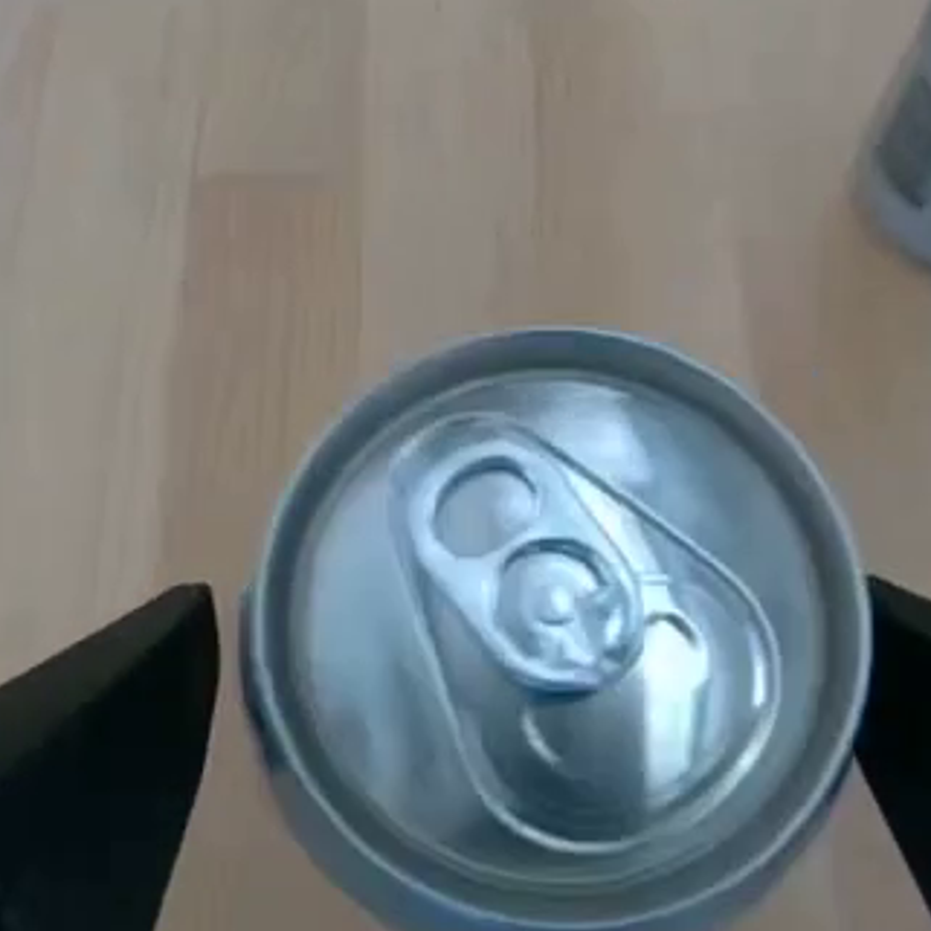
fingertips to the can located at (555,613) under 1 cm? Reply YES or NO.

NO

